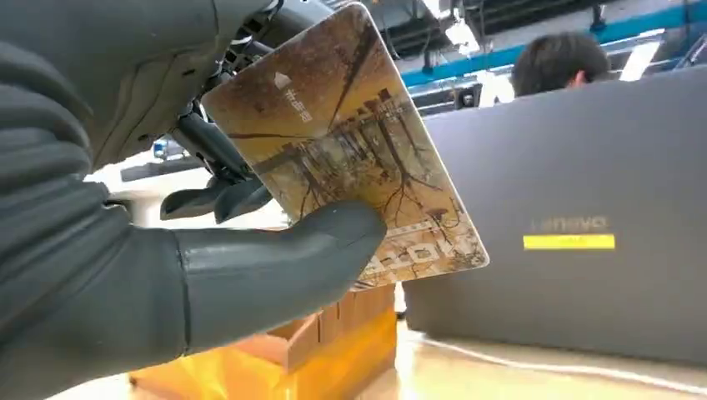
i need the depth for the cardboard box seen at x=333, y=334
Along the camera's viewing axis, the cardboard box seen at x=333, y=334 is 28.3 centimeters out.

Would you say the surface at x=352, y=358 lies more than 20 centimeters from where the camera is? (Y/N)
Y

Find the distance between the surface at x=376, y=323 and the camera.
Relative to the camera, the surface at x=376, y=323 sits at a depth of 33.6 centimeters.

In this picture, how far from the camera is the surface at x=365, y=374?
The depth of the surface at x=365, y=374 is 31.9 centimeters.

From the surface at x=365, y=374, how far is the cardboard box seen at x=333, y=334?
The surface at x=365, y=374 and the cardboard box seen at x=333, y=334 sit about 6.6 centimeters from each other.

